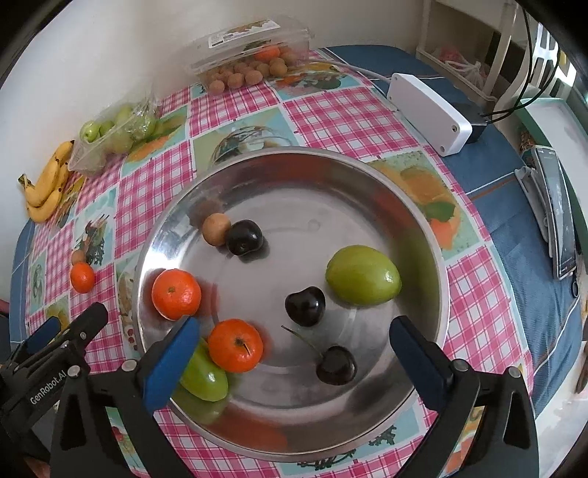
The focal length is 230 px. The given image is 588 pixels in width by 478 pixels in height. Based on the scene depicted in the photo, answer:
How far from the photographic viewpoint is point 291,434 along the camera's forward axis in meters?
0.118

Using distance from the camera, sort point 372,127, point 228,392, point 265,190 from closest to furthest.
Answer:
point 228,392 < point 265,190 < point 372,127

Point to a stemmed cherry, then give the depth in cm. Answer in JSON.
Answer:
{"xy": [336, 365], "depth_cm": 12.9}

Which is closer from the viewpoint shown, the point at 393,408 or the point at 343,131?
the point at 393,408

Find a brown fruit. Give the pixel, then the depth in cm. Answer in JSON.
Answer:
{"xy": [216, 229], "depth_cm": 16.9}

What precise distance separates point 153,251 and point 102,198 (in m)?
0.196

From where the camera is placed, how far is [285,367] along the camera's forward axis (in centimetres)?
15.1

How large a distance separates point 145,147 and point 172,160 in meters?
0.082

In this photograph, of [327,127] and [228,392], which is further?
[327,127]

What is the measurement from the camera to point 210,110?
10.11 inches

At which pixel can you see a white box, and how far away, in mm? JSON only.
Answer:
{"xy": [428, 112], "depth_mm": 177}

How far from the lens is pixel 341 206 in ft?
0.589

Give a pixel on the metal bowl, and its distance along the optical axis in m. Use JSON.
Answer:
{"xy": [423, 221], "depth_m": 0.138}

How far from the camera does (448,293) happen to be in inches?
4.74

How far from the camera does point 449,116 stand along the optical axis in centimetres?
15.5

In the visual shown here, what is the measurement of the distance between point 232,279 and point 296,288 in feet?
0.171

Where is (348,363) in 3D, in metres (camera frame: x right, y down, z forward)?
(0.035, 0.070, 0.128)

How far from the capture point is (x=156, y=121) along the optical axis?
0.852 ft

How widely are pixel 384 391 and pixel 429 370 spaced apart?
0.243ft

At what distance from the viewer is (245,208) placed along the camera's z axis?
0.192 meters

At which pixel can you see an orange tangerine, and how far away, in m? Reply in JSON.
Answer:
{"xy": [235, 346], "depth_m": 0.130}

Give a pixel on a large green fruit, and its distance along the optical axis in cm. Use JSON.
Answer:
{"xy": [363, 275], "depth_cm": 13.2}

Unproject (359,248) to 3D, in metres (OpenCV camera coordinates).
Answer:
(0.042, -0.003, 0.140)
